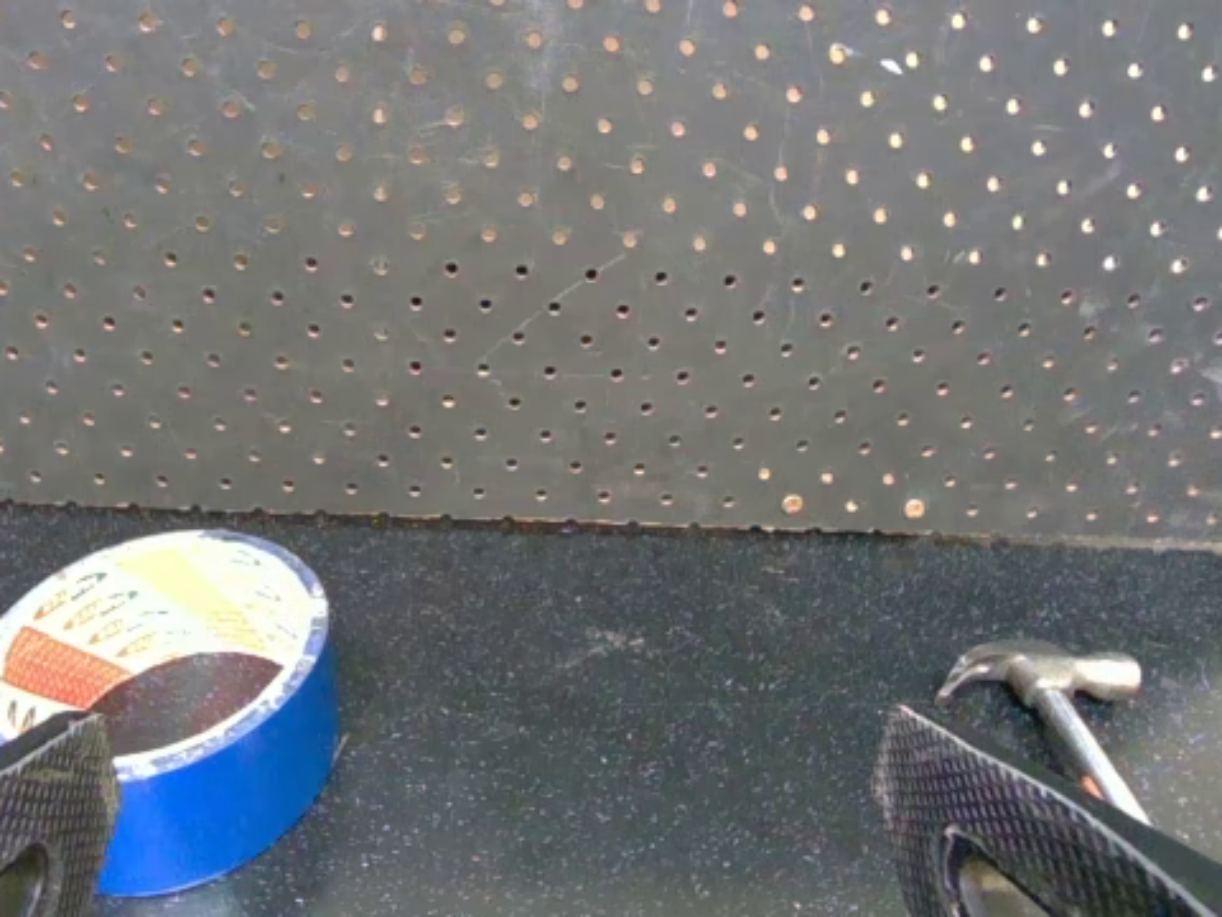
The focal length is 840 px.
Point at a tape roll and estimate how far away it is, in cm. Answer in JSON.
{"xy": [164, 638], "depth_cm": 27.0}
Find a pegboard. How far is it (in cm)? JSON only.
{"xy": [793, 266], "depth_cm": 30.3}
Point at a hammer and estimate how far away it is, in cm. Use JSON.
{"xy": [1037, 666], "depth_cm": 27.2}
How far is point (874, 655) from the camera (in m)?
0.29
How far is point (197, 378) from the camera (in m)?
0.32
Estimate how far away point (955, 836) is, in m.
0.08
